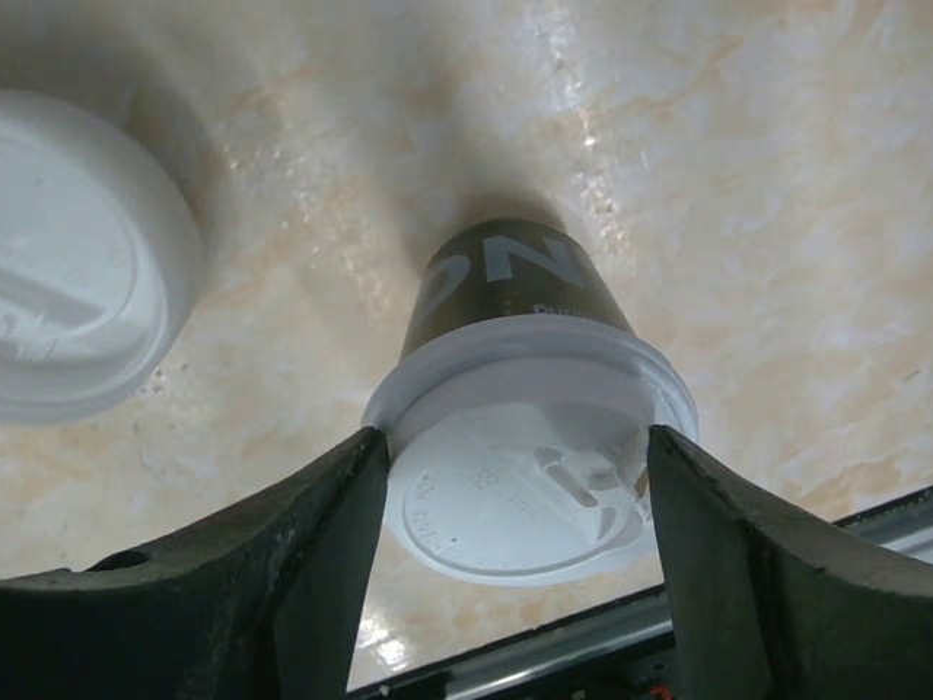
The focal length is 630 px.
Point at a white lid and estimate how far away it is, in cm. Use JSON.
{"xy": [54, 222], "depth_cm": 17.3}
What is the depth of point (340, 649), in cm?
11.2
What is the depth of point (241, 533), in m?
0.08
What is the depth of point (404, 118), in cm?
21.1
